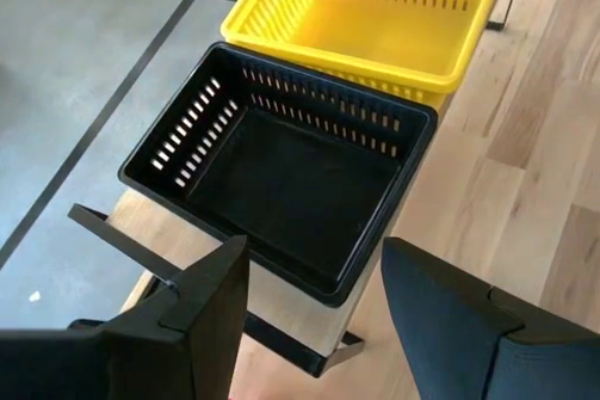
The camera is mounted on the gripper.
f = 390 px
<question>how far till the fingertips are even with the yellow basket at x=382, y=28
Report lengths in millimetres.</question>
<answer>about 228 millimetres</answer>
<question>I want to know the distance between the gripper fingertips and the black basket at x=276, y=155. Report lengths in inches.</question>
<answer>about 6.4 inches</answer>
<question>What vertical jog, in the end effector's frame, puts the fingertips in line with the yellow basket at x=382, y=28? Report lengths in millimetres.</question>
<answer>up: 71 millimetres</answer>
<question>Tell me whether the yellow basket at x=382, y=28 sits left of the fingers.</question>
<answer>no</answer>
